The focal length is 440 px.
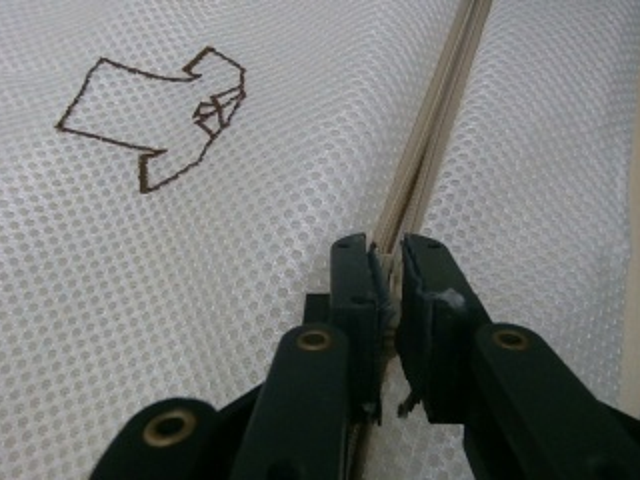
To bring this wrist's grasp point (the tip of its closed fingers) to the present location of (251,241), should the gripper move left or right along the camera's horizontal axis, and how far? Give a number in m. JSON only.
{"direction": "left", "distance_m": 0.037}

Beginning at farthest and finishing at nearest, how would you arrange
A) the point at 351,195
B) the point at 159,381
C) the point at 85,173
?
the point at 85,173 → the point at 351,195 → the point at 159,381

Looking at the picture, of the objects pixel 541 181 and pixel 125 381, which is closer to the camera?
pixel 125 381

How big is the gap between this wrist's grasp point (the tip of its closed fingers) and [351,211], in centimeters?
2.2

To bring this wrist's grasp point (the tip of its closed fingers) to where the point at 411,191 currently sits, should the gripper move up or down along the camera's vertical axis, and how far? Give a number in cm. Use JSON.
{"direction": "up", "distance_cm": 2.3}

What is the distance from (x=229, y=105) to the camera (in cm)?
16.6

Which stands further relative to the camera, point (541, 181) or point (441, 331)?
point (541, 181)

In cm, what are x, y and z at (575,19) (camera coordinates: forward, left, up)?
(17.1, -10.5, 9.1)

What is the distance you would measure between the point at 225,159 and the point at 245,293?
0.063 m

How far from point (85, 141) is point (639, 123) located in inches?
8.22

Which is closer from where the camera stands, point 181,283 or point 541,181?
point 181,283

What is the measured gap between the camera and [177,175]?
0.155 metres

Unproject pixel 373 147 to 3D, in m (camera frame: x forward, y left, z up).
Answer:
(0.142, -0.018, 0.031)

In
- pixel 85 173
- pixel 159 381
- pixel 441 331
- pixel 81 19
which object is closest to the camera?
pixel 441 331

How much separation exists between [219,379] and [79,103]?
0.126m

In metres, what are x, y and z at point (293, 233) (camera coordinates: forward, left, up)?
(0.120, 0.007, 0.002)

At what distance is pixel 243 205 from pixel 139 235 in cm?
3.6

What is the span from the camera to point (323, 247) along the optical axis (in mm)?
115

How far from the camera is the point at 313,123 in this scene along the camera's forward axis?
0.157 m

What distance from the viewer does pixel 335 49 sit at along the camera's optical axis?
17.5 cm

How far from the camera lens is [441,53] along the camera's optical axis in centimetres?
16.7

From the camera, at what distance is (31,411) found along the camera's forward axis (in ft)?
0.404

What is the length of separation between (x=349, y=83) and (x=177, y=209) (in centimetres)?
7.8

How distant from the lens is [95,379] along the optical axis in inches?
4.33

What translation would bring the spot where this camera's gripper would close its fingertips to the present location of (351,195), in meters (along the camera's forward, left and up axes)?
(0.018, 0.008, 0.021)

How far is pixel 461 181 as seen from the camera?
0.134m

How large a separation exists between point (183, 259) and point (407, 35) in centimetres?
12.3
